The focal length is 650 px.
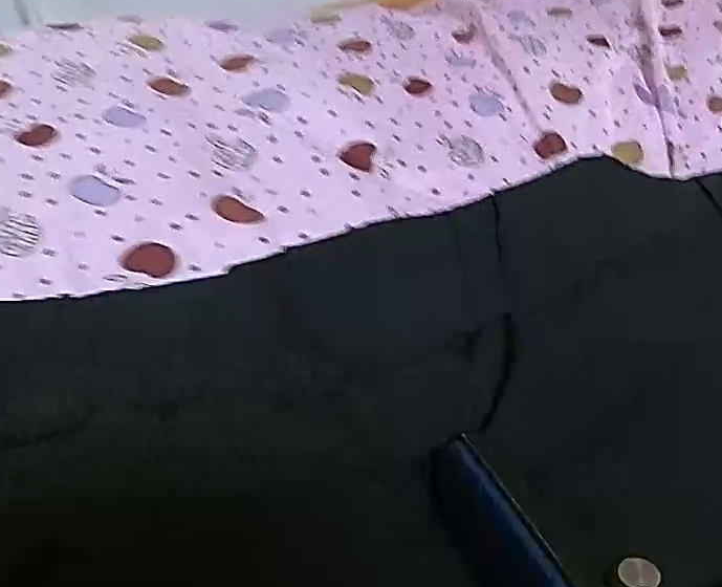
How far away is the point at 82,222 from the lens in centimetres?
22.4

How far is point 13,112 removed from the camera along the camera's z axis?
0.853 feet

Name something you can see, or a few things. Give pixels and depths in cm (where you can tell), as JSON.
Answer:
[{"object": "pink apple-print sheet", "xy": [230, 133], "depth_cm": 28.4}, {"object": "large black garment", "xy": [282, 343]}]

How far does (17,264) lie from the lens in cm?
20.1

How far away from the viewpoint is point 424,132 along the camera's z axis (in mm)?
301

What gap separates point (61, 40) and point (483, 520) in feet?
1.091

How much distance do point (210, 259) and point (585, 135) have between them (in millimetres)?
193

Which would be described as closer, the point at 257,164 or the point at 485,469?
the point at 485,469

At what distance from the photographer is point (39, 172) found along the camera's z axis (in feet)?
0.775

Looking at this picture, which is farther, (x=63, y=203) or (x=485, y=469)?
(x=63, y=203)

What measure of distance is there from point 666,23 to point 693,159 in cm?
14.4

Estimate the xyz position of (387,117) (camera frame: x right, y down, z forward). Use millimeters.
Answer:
(15, -84, 306)

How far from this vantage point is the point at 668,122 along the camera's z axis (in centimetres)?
30.8

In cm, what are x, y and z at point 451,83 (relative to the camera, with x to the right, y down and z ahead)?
(5.2, -10.8, 33.0)

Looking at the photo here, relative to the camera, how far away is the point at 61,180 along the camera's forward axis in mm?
237

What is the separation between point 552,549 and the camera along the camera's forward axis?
0.084m

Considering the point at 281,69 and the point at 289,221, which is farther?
the point at 281,69

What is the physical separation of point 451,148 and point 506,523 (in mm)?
226
